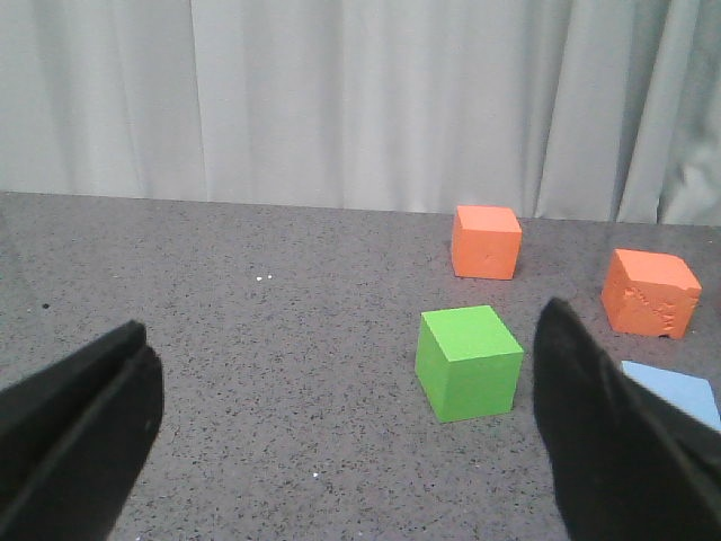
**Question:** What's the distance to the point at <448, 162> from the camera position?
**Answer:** I'd say 71.8 cm.

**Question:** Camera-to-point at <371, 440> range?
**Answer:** Roughly 41.0 cm.

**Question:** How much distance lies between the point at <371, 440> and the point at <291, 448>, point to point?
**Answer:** Somewhere around 5.9 cm.

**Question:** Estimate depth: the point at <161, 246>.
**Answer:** Roughly 64.4 cm.

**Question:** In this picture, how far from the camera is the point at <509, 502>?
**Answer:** I'd estimate 37.0 cm.

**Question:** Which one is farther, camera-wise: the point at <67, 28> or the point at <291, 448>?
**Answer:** The point at <67, 28> is further.

